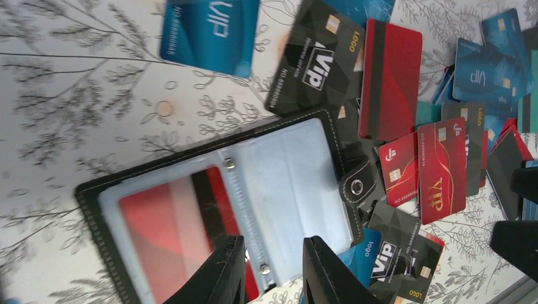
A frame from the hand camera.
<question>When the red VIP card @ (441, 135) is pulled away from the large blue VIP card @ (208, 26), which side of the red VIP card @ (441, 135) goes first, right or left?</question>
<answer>right</answer>
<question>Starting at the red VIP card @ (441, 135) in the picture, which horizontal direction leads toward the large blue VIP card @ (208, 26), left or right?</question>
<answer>left</answer>
